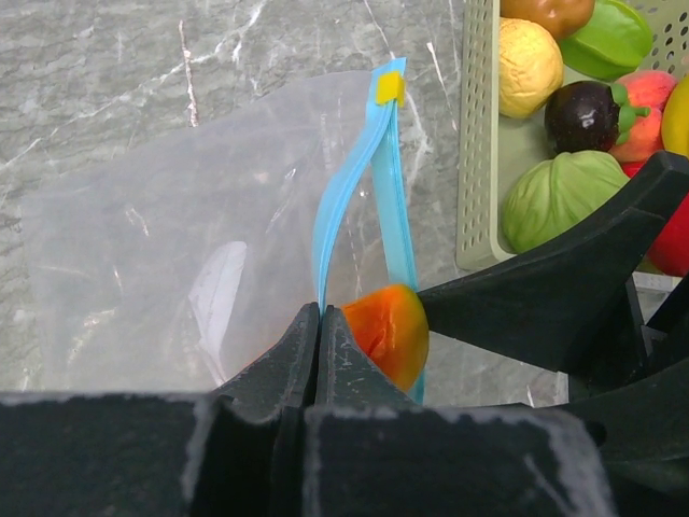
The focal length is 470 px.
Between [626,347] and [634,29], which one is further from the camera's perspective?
[634,29]

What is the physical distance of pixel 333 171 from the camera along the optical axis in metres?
0.394

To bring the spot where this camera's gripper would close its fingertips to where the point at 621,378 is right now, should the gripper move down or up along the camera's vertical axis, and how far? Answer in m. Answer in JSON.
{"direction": "down", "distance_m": 0.023}

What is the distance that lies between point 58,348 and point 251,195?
0.180m

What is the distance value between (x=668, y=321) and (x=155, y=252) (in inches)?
12.79

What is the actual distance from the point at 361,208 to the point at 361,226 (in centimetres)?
1.6

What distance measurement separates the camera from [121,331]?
0.341m

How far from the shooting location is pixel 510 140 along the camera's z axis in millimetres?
428

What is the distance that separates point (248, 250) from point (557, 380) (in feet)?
0.920

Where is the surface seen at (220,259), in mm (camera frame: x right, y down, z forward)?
(-97, 0, 364)

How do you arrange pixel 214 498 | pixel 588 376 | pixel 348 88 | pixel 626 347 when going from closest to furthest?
1. pixel 214 498
2. pixel 626 347
3. pixel 588 376
4. pixel 348 88

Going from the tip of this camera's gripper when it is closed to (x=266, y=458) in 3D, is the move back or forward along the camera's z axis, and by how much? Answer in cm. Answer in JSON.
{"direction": "back", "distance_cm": 10.2}

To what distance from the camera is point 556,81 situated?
1.232 feet

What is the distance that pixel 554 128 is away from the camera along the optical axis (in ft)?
1.242

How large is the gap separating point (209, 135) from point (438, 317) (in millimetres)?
266

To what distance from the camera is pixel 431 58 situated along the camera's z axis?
0.435 meters

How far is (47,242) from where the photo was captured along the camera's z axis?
344 mm

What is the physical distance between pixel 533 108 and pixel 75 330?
0.399 metres

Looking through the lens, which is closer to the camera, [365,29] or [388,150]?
[388,150]

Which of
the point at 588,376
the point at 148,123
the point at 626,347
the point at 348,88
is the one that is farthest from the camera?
the point at 348,88

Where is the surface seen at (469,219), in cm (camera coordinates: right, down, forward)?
(9.9, -3.1, 36.6)

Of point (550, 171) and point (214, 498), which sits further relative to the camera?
point (550, 171)

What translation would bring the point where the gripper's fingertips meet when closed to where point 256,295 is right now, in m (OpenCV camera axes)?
(-0.062, 0.011, 0.214)

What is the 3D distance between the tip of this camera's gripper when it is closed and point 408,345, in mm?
52

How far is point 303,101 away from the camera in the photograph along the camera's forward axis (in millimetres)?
403

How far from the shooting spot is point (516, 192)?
1.196 feet

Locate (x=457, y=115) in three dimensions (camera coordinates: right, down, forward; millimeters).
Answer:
(104, -131, 427)
